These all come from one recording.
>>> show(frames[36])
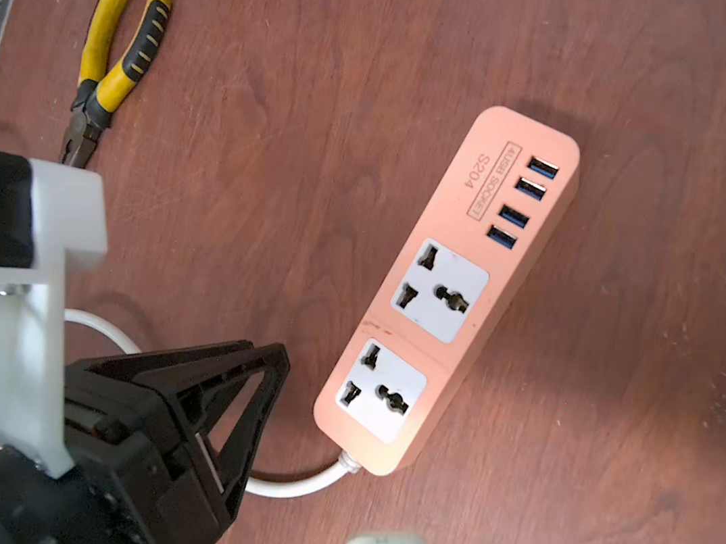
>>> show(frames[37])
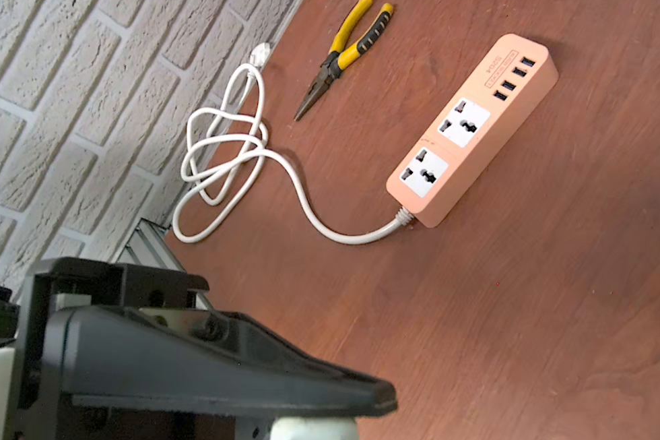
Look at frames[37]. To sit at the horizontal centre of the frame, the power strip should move left.
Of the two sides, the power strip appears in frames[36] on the right.
